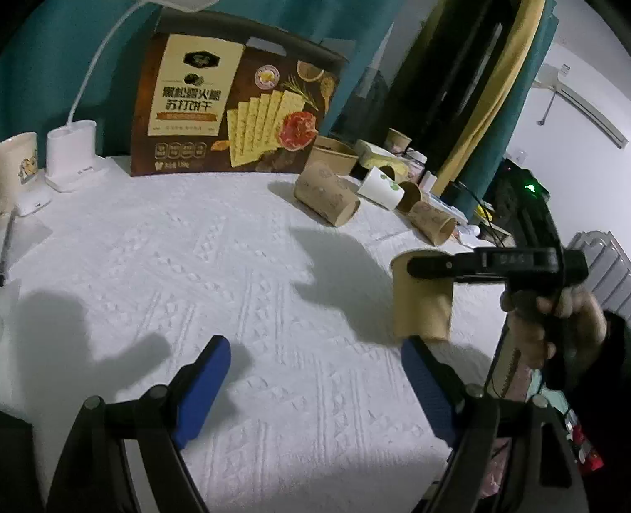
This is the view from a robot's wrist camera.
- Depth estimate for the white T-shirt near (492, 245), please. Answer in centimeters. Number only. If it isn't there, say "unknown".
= unknown
- Measure the cracker box near (235, 107) to the spot at pixel (174, 275), straight line. Answer in centimeters. Number only. If it isn't there, say "unknown".
= 27.8
- When you look at this picture and think about how far things are from the camera, which would you say is nearer, the white textured tablecloth near (193, 277) or the spot at pixel (450, 196)? If it isn't there, say "unknown".
= white textured tablecloth near (193, 277)
